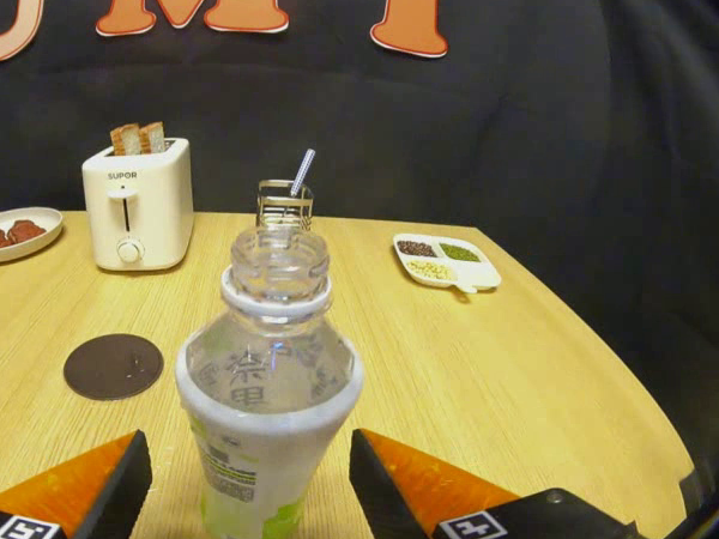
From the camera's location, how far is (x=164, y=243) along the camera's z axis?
0.407m

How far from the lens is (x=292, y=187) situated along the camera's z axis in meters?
0.534

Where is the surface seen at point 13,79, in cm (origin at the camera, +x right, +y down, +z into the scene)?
(-62.1, -44.8, 44.7)

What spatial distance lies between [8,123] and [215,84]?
440 mm

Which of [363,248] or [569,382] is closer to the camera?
[569,382]

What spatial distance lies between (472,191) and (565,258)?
0.324 metres

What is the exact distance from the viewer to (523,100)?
0.672m

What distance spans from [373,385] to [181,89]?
1.941 feet

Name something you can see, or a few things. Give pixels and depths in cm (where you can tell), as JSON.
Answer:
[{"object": "clear plastic bottle", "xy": [266, 397]}, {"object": "divided white dish", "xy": [446, 261], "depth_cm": 54.6}, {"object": "round dark brown coaster", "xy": [113, 365], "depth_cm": 26.1}, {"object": "wooden table", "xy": [527, 385], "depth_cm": 34.5}, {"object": "white toaster", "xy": [138, 205], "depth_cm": 36.6}, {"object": "straw", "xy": [304, 167], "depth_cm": 54.3}]

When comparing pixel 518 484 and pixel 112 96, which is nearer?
pixel 518 484

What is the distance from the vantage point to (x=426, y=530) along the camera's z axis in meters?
0.078

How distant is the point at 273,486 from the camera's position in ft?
0.383

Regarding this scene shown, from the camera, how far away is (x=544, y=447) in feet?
0.888

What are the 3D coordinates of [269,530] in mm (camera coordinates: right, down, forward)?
(-32, 141, 143)

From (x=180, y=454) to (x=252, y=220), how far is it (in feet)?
1.647

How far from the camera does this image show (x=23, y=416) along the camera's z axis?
18.5 centimetres

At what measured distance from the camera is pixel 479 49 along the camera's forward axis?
0.612 m

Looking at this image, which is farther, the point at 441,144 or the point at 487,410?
the point at 441,144
